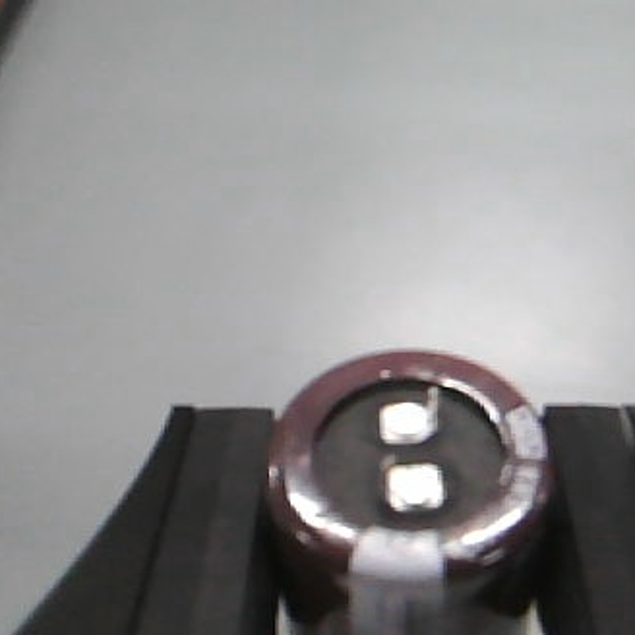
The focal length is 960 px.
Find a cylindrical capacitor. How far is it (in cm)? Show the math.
Position in the image: (409, 459)
Edges: (279, 531), (539, 531)
Size in pixels = 539 - 279 = 260 px
Actual size ~ 3.4 cm
Depth = focal length * actual size / size in pixels = 960 * 3.4 / 260 = 12.6 cm
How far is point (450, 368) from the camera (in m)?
0.14
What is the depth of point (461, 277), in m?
1.34
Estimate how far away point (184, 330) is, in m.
1.31
